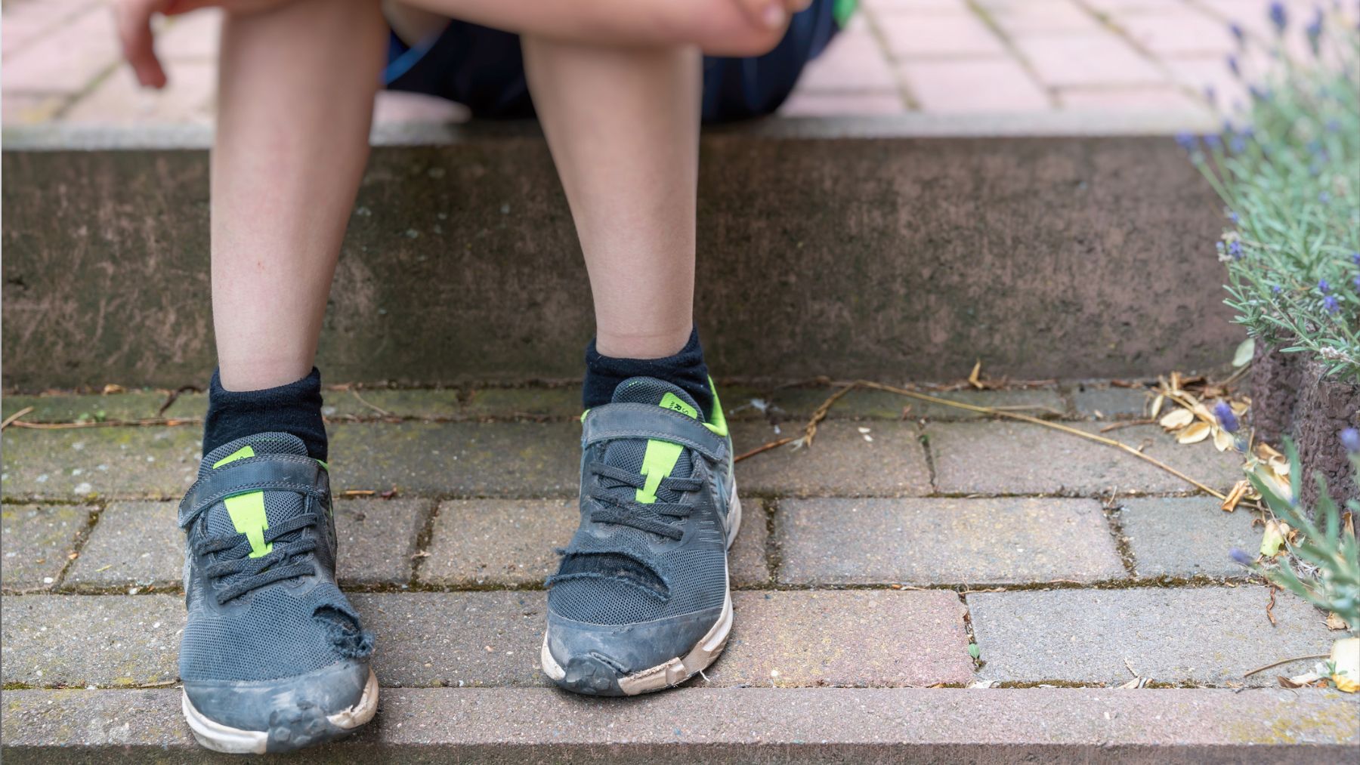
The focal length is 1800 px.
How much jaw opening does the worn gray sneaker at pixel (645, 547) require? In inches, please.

In reality, the worn gray sneaker at pixel (645, 547) is 3.2in wide.

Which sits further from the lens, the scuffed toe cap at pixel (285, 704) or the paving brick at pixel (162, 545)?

For the paving brick at pixel (162, 545) versus the scuffed toe cap at pixel (285, 704), the deeper object is the paving brick.

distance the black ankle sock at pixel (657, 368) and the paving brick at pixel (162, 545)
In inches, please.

From the black ankle sock at pixel (657, 368) to the paving brick at pixel (162, 545) it is 12.6in.

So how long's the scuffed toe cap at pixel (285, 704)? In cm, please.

Along its longest axis, the scuffed toe cap at pixel (285, 704) measures 8.5cm.

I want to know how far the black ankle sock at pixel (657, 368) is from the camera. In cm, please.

The black ankle sock at pixel (657, 368) has a depth from the camera of 102.0cm.

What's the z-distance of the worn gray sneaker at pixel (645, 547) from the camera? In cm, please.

The z-distance from the camera to the worn gray sneaker at pixel (645, 547) is 97.7cm.

